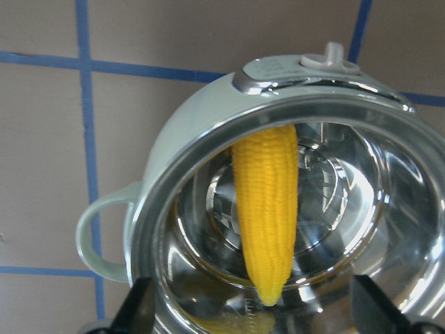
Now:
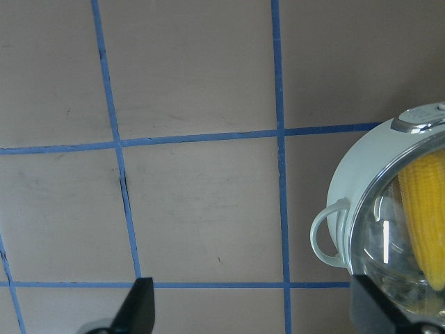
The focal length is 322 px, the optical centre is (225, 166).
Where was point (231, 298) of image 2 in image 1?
[23, 287]
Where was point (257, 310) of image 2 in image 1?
[60, 302]
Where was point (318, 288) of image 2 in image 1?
hidden
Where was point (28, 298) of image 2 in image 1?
out of view
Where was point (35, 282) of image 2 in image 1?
out of view
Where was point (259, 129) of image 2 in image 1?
[49, 52]
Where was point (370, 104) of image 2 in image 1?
[219, 42]
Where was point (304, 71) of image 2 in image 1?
out of view
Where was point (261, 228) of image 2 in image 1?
[59, 201]
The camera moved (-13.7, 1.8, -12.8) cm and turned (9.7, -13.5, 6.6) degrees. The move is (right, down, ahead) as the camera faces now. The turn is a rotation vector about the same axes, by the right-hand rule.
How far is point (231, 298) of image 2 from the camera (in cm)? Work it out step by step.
In image 1: (23, 287)
Lens distortion: small
With the camera's turn undone = (23, 287) rotated by (-9.7, 13.5, -6.6) degrees = (122, 355)
Disparity in x = 122 − 231 = -109 px
Pixels from centre = 122 − 225 = -103 px
Depth = (focal length × move right − pixels from centre × move ahead) / disparity = (322 × (-13.7) − (-103) × (-12.8)) / (-109) = (-4411.4 − 1318.4) / (-109) = -5729.8 / (-109) = 52.6 cm
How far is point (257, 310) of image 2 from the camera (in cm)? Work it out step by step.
In image 1: (60, 302)
Lens distortion: small
With the camera's turn undone = (60, 302) rotated by (-9.7, 13.5, -6.6) degrees = (156, 371)
Disparity in x = 156 − 257 = -101 px
Pixels from centre = 156 − 225 = -69 px
Depth = (focal length × move right − pixels from centre × move ahead) / disparity = (322 × (-13.7) − (-69) × (-12.8)) / (-101) = (-4411.4 − 883.2) / (-101) = -5294.6 / (-101) = 52.4 cm
